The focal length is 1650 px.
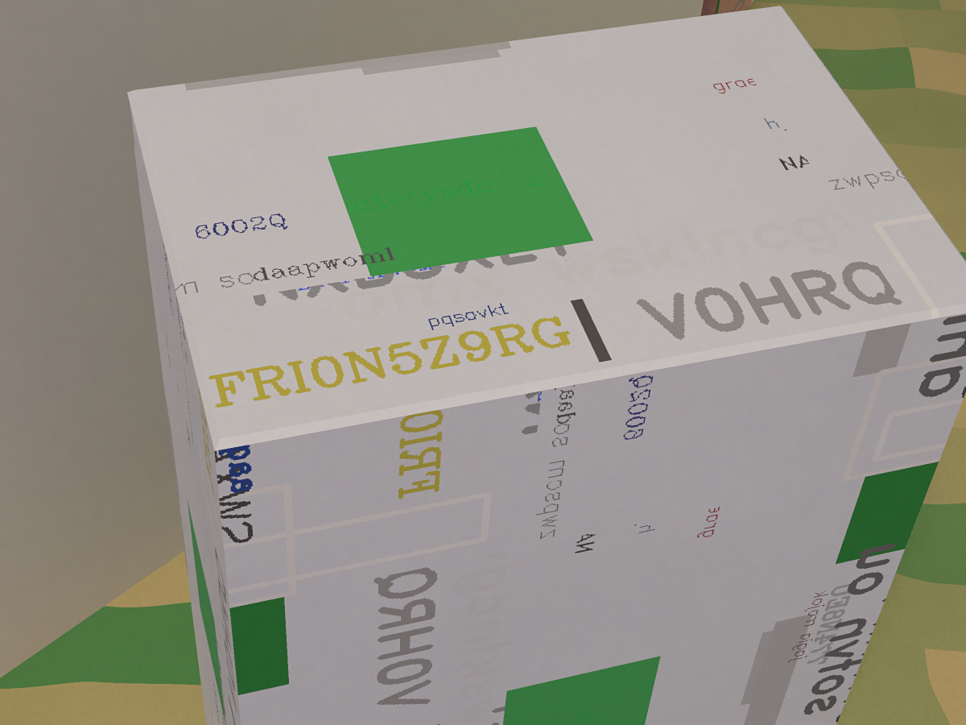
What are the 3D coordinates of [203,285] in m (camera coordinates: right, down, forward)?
(-0.032, -0.009, 0.188)

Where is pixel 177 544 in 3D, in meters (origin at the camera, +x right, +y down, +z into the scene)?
(-0.065, 0.039, 0.353)

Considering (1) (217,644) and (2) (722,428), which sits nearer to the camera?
(2) (722,428)

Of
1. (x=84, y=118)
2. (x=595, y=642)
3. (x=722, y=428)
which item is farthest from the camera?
(x=84, y=118)

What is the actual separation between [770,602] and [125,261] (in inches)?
5.17

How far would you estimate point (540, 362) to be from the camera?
182 mm

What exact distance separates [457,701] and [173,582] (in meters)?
0.14

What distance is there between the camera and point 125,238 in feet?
0.94

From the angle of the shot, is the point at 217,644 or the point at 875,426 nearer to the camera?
the point at 875,426

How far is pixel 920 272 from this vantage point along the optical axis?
196mm

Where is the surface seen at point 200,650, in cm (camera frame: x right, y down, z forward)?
(-4.9, 5.0, 28.8)

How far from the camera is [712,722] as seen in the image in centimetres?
24.7

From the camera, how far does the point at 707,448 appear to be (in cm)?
19.7

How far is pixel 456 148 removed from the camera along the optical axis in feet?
0.68

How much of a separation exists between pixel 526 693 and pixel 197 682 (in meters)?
0.13

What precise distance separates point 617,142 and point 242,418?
6.5 cm

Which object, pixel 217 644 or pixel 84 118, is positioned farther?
pixel 84 118

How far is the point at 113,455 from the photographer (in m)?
0.32

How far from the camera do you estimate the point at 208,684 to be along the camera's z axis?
0.928ft

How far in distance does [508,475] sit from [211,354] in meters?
0.04

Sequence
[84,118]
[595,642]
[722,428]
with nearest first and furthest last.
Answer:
1. [722,428]
2. [595,642]
3. [84,118]

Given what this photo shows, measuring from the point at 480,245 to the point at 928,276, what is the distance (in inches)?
2.09

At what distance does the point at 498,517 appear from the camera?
195 mm
